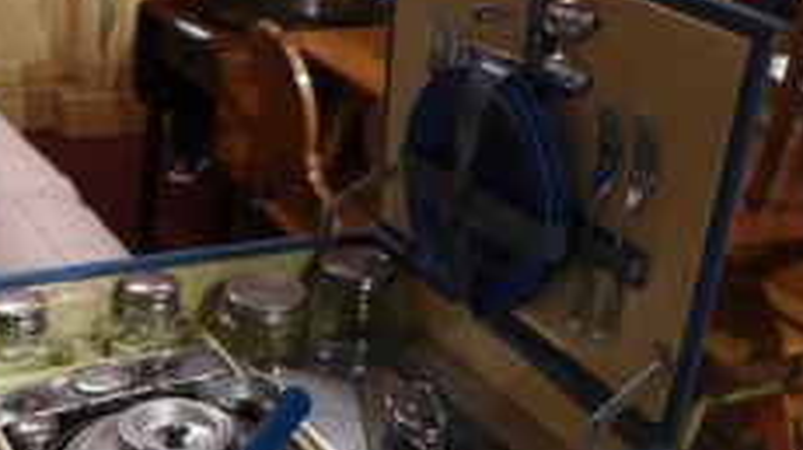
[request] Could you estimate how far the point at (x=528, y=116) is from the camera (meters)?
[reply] 1.32 m
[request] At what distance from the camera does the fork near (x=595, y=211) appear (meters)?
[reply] 1.32 m
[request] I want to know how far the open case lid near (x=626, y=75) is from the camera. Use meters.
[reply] 1.27 m
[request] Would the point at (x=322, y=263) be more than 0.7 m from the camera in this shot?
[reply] yes
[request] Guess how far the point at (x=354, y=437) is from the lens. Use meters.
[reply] 1.40 m
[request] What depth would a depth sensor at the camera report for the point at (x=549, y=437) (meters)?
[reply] 1.40 m
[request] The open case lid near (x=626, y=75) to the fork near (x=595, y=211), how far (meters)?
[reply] 0.10 m
